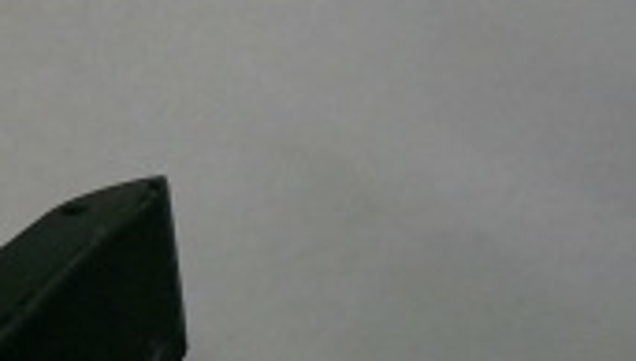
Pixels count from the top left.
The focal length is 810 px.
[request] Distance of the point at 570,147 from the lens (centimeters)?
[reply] 13
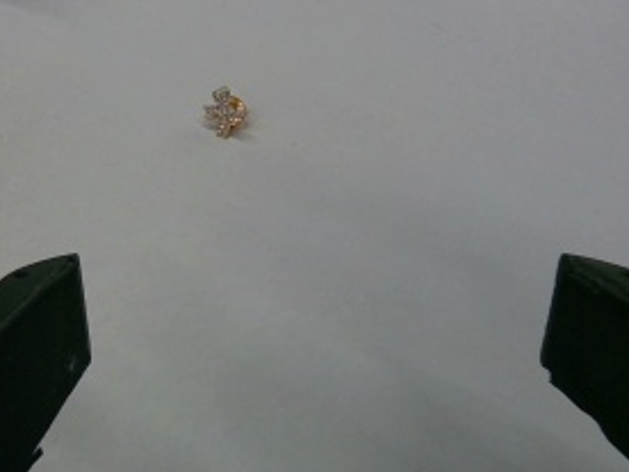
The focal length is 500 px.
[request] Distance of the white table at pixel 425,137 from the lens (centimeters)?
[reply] 19
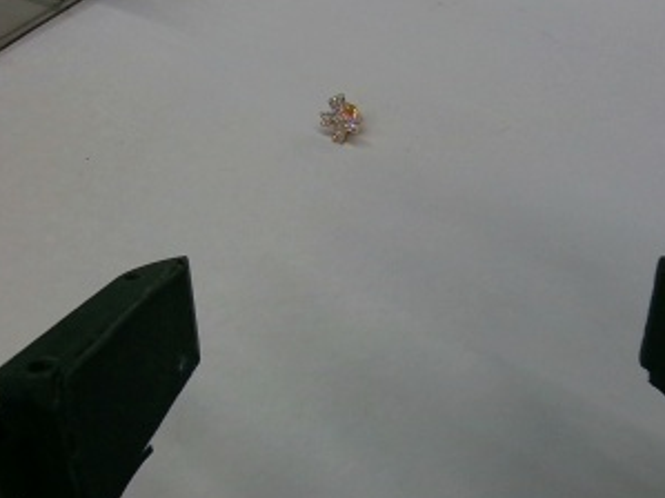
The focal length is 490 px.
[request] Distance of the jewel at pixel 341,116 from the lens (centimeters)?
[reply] 18
